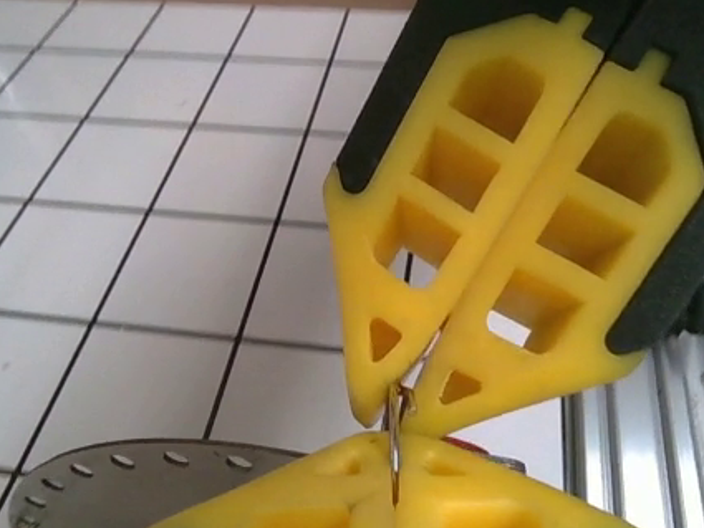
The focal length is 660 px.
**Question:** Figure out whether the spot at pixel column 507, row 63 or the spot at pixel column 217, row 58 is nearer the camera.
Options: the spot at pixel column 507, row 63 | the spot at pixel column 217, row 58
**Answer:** the spot at pixel column 507, row 63

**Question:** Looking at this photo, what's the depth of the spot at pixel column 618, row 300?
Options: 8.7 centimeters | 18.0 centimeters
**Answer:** 8.7 centimeters

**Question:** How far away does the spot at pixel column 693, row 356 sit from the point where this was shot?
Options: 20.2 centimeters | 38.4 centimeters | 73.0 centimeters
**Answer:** 38.4 centimeters

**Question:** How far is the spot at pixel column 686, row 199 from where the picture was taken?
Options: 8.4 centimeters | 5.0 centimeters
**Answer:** 8.4 centimeters

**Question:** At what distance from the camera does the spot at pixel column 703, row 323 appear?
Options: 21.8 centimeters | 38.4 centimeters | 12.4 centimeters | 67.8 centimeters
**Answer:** 38.4 centimeters

